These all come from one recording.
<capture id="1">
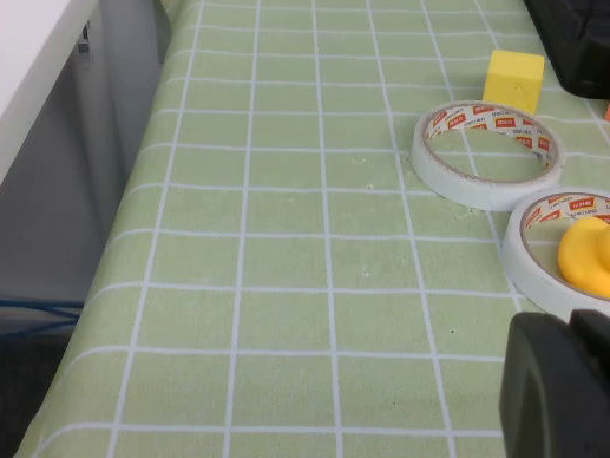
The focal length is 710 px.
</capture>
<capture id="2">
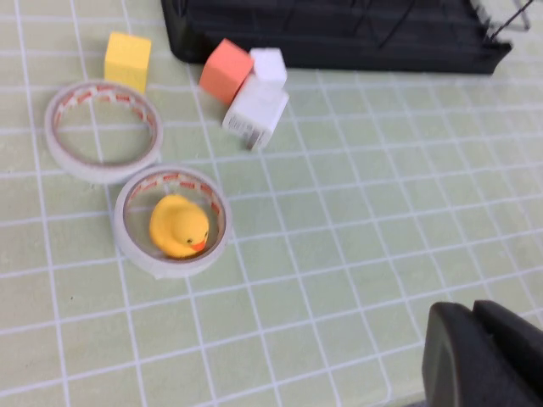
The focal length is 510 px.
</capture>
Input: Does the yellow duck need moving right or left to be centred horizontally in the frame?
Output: right
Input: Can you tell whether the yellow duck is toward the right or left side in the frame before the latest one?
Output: right
